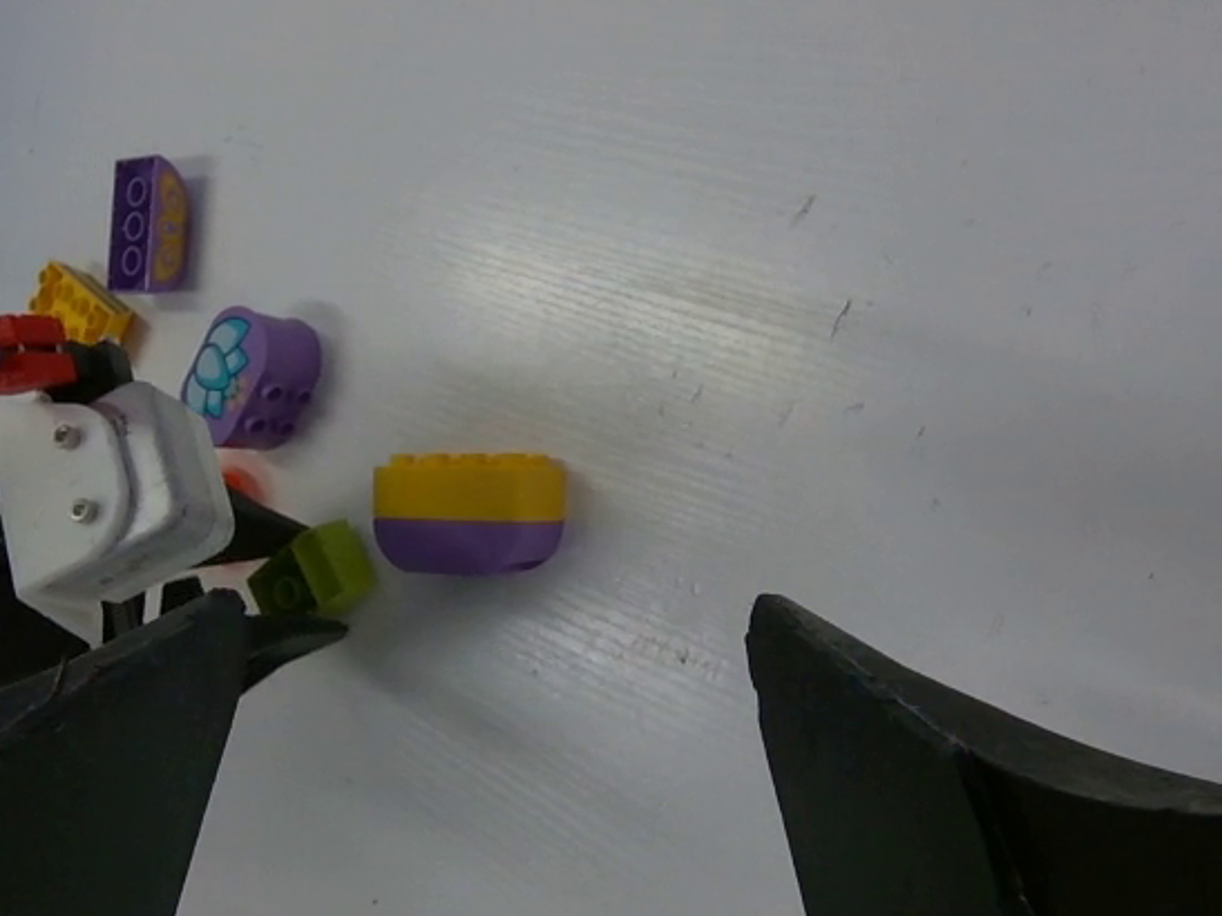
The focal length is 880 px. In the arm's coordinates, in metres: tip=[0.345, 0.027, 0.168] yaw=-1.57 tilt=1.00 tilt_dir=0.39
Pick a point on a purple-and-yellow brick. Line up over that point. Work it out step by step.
Purple-and-yellow brick: at (450, 512)
Going straight down, the gripper lands at: (758, 567)
Gap right in the picture: about -0.099 m
Gap up in the picture: about 0.017 m
Picture right, in the arm's axes = (cos(yaw), sin(yaw)) = (cos(-1.57), sin(-1.57)) = (0.001, -1.000)
Picture up, in the arm's axes = (-sin(yaw), cos(yaw)) = (1.000, 0.001)
Move = gap right * picture right + gap up * picture up = -0.099 * (0.001, -1.000) + 0.017 * (1.000, 0.001) = (0.017, 0.099) m
Goal = tip + move = (0.345, 0.027) + (0.017, 0.099) = (0.362, 0.126) m
Distance to move = sqrt(0.017^2 + 0.099^2) = 0.100 m
Lined up before the move (within 0.02 m)? 0.100 >= 0.02, so no
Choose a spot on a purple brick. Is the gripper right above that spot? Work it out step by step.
Purple brick: at (153, 195)
Going straight down, the gripper lands at: (758, 567)
Gap right in the picture: about -0.270 m
Gap up in the picture: about 0.162 m
Picture right, in the arm's axes = (cos(yaw), sin(yaw)) = (cos(-1.57), sin(-1.57)) = (0.001, -1.000)
Picture up, in the arm's axes = (-sin(yaw), cos(yaw)) = (1.000, 0.001)
Move = gap right * picture right + gap up * picture up = -0.270 * (0.001, -1.000) + 0.162 * (1.000, 0.001) = (0.162, 0.270) m
Goal = tip + move = (0.345, 0.027) + (0.162, 0.270) = (0.507, 0.297) m
Distance to move = sqrt(0.162^2 + 0.270^2) = 0.315 m
Lined up (within 0.02 m)? 0.315 >= 0.02, so no
